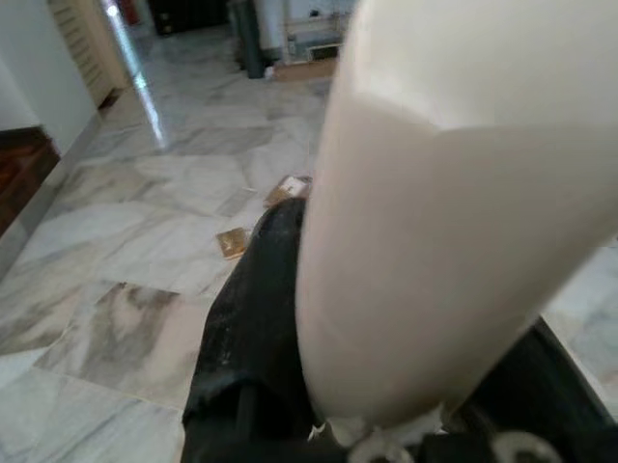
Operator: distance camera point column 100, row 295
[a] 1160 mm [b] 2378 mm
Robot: a
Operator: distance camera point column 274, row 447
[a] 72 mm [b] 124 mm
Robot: a
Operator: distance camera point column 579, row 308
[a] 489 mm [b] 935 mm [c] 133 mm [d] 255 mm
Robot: b
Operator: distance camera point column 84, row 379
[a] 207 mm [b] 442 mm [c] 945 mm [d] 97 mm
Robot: c
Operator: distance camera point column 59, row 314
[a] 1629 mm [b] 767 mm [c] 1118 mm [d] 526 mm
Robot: c
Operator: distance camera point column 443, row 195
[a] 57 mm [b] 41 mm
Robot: a
